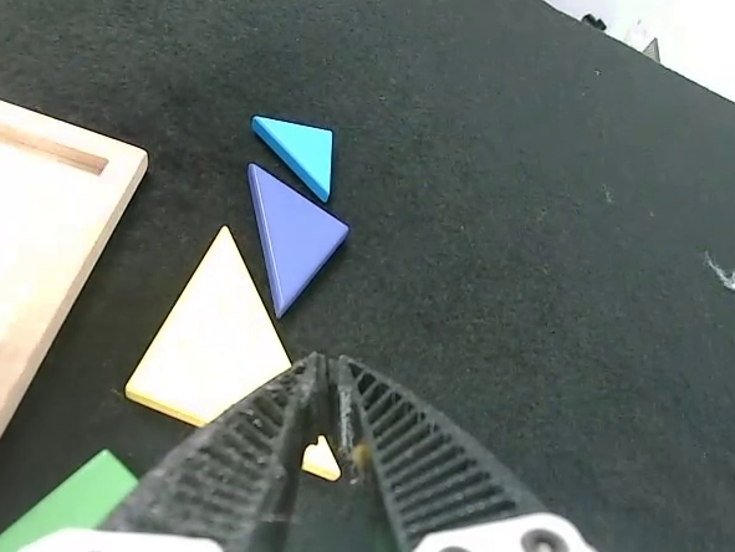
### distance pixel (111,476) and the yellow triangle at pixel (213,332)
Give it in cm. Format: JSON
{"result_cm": 5}

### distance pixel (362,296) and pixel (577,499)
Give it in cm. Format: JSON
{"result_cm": 10}

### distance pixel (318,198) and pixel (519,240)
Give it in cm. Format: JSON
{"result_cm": 9}

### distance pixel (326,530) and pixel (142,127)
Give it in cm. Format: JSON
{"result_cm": 16}

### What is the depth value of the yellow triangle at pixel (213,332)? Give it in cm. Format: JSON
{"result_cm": 19}

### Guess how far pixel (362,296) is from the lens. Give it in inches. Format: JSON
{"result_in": 8}

